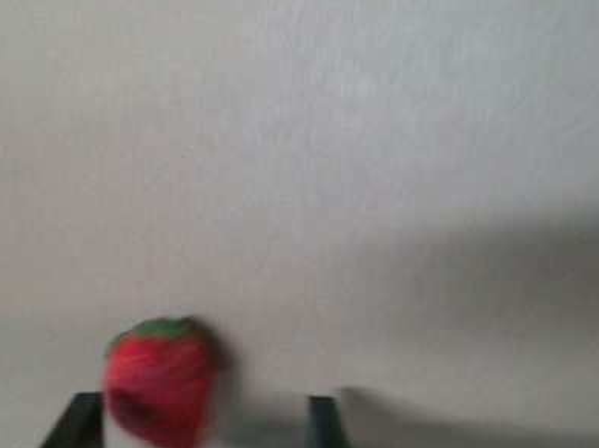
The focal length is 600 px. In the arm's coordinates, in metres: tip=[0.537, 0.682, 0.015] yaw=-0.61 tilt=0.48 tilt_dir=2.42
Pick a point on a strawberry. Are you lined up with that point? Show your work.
Strawberry: at (162, 364)
Going straight down, the gripper lands at: (222, 414)
Offset right in the image ≈ -0.011 m
Offset up in the image ≈ 0.017 m
Image right, in the arm's axes = (cos(yaw), sin(yaw)) = (cos(-0.61), sin(-0.61)) = (0.820, -0.573)
Image up, in the arm's axes = (-sin(yaw), cos(yaw)) = (0.573, 0.820)
Move = offset right × image right + offset up × image up = -0.011 × (0.820, -0.573) + 0.017 × (0.573, 0.820) = (0.001, 0.020) m
Goal = tip + move = (0.537, 0.682) + (0.001, 0.020) = (0.538, 0.702) m
Length of the move = √(0.001² + 0.020²) = 0.02002 m
Lined up (within 0.02 m)? 0.02002 ≥ 0.02, so no
